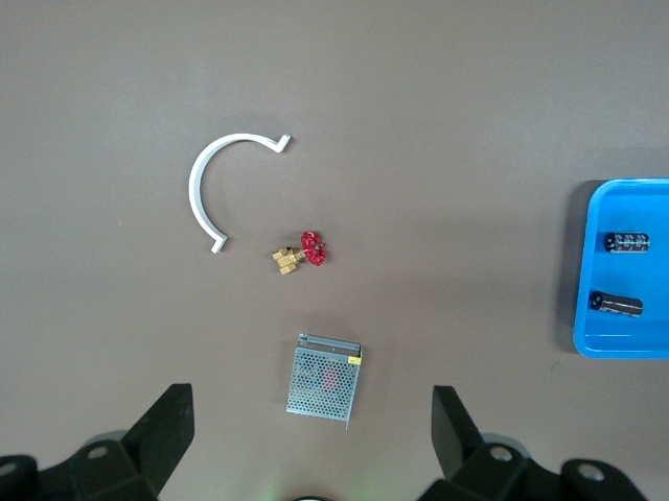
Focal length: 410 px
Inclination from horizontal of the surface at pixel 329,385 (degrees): 2
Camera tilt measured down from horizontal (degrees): 79
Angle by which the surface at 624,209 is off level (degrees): 1
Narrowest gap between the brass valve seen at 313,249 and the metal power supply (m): 0.10
